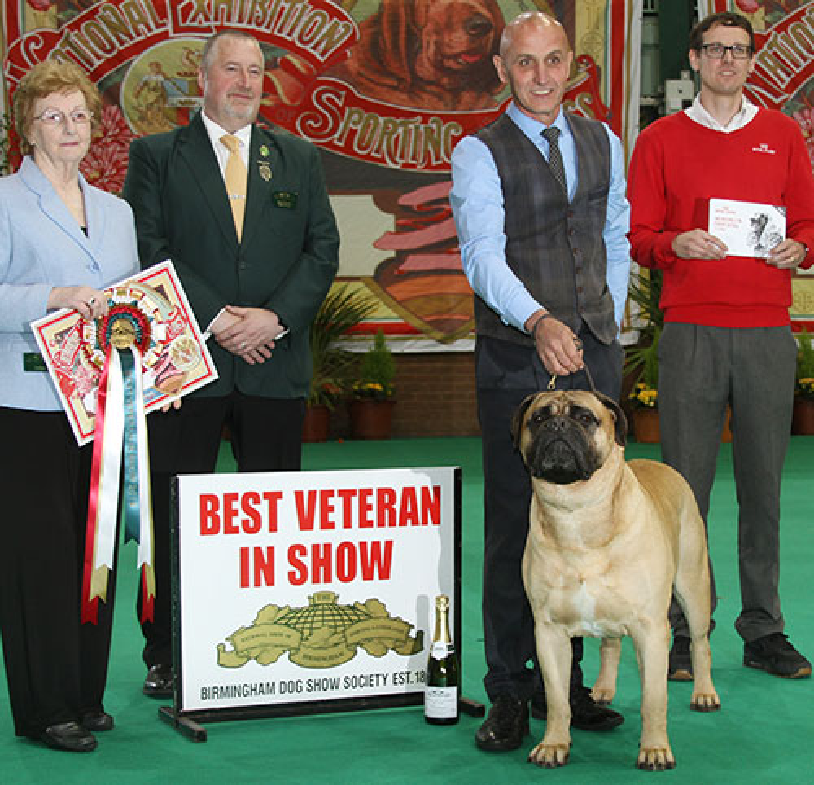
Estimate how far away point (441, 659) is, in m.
3.408
